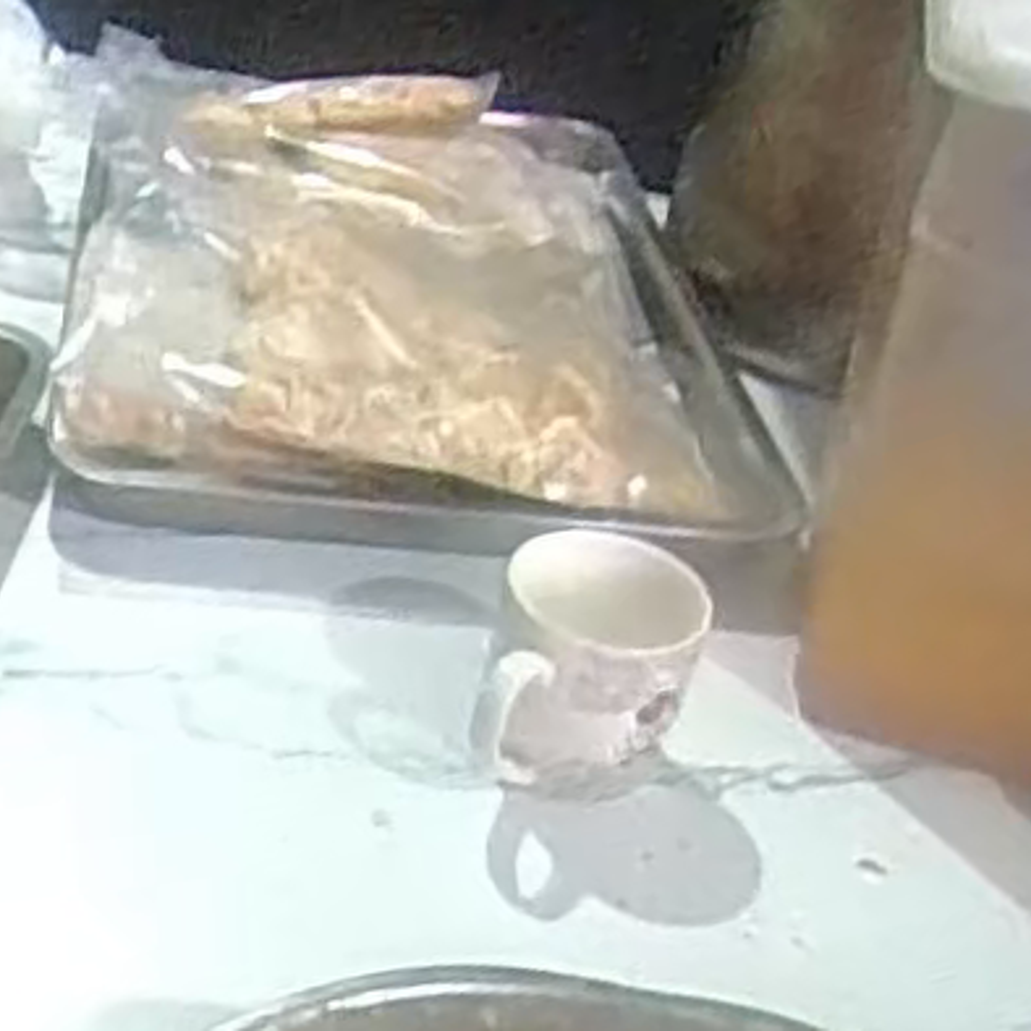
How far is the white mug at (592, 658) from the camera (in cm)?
71.8
